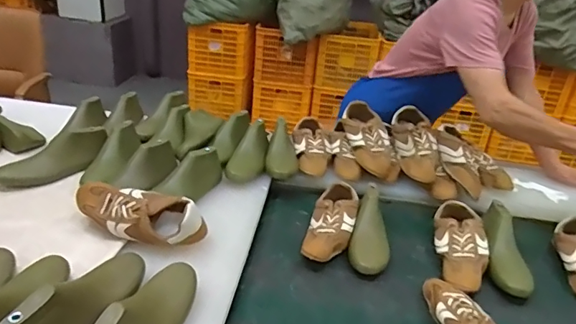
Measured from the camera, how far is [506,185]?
4.128 feet

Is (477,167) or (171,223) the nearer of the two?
(171,223)

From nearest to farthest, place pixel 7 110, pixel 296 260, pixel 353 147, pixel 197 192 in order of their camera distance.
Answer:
pixel 296 260, pixel 197 192, pixel 353 147, pixel 7 110

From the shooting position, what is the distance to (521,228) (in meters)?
1.202

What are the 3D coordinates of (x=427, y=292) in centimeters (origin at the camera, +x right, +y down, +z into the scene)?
(27.4, 25.6, 92.1)

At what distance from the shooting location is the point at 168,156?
1.206 m

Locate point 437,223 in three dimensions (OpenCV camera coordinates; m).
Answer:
(0.351, 0.145, 1.106)

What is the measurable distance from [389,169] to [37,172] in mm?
872

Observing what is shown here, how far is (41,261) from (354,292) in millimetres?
586

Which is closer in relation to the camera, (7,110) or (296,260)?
(296,260)

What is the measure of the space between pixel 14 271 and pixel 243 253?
409 mm

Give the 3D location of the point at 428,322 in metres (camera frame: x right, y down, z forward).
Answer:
(0.263, 0.299, 0.879)

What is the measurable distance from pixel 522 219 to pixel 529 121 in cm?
29.0

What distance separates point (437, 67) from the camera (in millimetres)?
1265

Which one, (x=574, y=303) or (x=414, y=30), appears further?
(x=414, y=30)

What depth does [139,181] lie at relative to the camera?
1.144m

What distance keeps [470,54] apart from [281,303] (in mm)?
717

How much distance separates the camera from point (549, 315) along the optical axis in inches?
36.57

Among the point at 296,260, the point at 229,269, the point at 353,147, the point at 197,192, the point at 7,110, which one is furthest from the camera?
the point at 7,110

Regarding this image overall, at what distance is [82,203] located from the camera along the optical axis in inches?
37.01

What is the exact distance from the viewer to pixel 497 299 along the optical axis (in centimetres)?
95.0

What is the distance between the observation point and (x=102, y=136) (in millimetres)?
1191

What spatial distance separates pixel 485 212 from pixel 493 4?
1.653 feet
